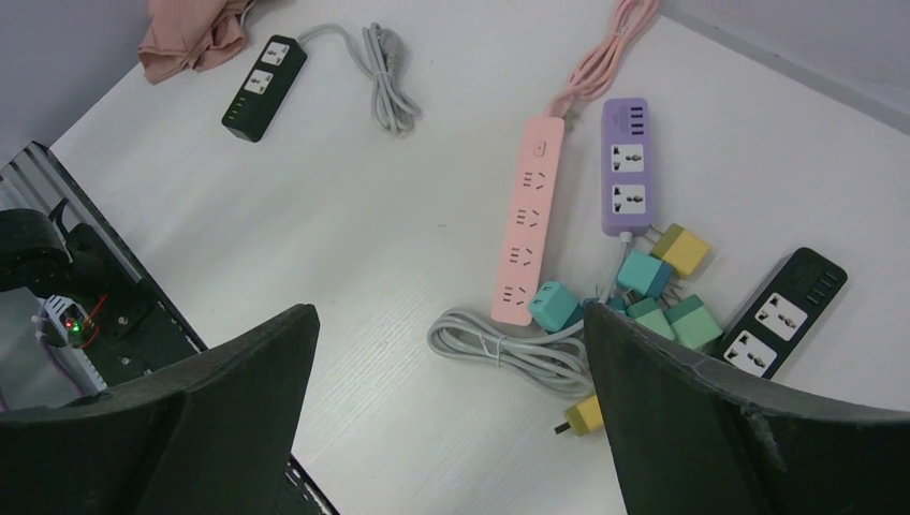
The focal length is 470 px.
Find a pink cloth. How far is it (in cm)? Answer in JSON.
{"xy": [199, 32], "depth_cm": 68.5}
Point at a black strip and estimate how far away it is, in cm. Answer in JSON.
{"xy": [781, 313], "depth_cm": 42.6}
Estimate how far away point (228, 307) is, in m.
0.587
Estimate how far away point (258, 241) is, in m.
0.607
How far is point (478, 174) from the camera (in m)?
0.573
